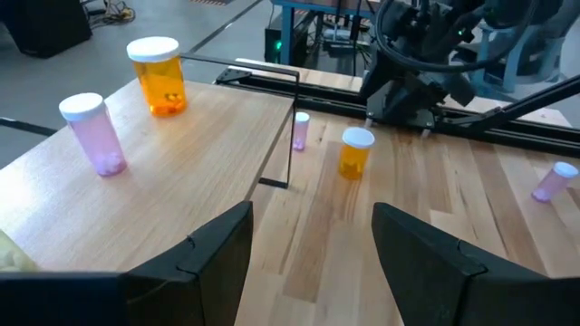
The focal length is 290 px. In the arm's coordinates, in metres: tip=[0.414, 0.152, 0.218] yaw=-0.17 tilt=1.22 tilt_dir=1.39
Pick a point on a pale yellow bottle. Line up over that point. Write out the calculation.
Pale yellow bottle: at (16, 262)
Going straight down, the gripper lands: below the image
Error right in the image ≈ -0.164 m
Error up in the image ≈ 0.019 m
Image right, in the arm's axes = (cos(yaw), sin(yaw)) = (cos(-0.17), sin(-0.17)) = (0.986, -0.169)
Image up, in the arm's axes = (-sin(yaw), cos(yaw)) = (0.169, 0.986)
Move = error right × image right + error up × image up = -0.164 × (0.986, -0.169) + 0.019 × (0.169, 0.986) = (-0.158, 0.046) m
Target = tip + move = (0.414, 0.152) + (-0.158, 0.046) = (0.256, 0.198) m
Length of the move = √((-0.158)² + 0.046²) = 0.165 m
Lined up before moving (within 0.02 m)? 0.165 ≥ 0.02, so no
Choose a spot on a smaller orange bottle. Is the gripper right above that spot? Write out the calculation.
Smaller orange bottle: at (357, 136)
Going straight down, the gripper lands: below the image
Error right in the image ≈ 0.089 m
Error up in the image ≈ 0.282 m
Image right, in the arm's axes = (cos(yaw), sin(yaw)) = (cos(-0.17), sin(-0.17)) = (0.986, -0.169)
Image up, in the arm's axes = (-sin(yaw), cos(yaw)) = (0.169, 0.986)
Move = error right × image right + error up × image up = 0.089 × (0.986, -0.169) + 0.282 × (0.169, 0.986) = (0.135, 0.263) m
Target = tip + move = (0.414, 0.152) + (0.135, 0.263) = (0.549, 0.415) m
Length of the move = √(0.135² + 0.263²) = 0.296 m
Lined up (within 0.02 m)? 0.296 ≥ 0.02, so no
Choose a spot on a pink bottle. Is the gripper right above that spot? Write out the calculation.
Pink bottle: at (83, 108)
Going straight down, the gripper lands: below the image
Error right in the image ≈ -0.152 m
Error up in the image ≈ 0.103 m
Image right, in the arm's axes = (cos(yaw), sin(yaw)) = (cos(-0.17), sin(-0.17)) = (0.986, -0.169)
Image up, in the arm's axes = (-sin(yaw), cos(yaw)) = (0.169, 0.986)
Move = error right × image right + error up × image up = -0.152 × (0.986, -0.169) + 0.103 × (0.169, 0.986) = (-0.132, 0.127) m
Target = tip + move = (0.414, 0.152) + (-0.132, 0.127) = (0.282, 0.279) m
Length of the move = √((-0.132)² + 0.127²) = 0.183 m
Lined up (within 0.02 m)? 0.183 ≥ 0.02, so no
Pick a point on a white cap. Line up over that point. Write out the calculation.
White cap: at (156, 49)
Going straight down, the gripper lands: below the image
Error right in the image ≈ -0.133 m
Error up in the image ≈ 0.194 m
Image right, in the arm's axes = (cos(yaw), sin(yaw)) = (cos(-0.17), sin(-0.17)) = (0.986, -0.169)
Image up, in the arm's axes = (-sin(yaw), cos(yaw)) = (0.169, 0.986)
Move = error right × image right + error up × image up = -0.133 × (0.986, -0.169) + 0.194 × (0.169, 0.986) = (-0.098, 0.214) m
Target = tip + move = (0.414, 0.152) + (-0.098, 0.214) = (0.316, 0.366) m
Length of the move = √((-0.098)² + 0.214²) = 0.235 m
Lined up before moving (within 0.02 m)? 0.235 ≥ 0.02, so no
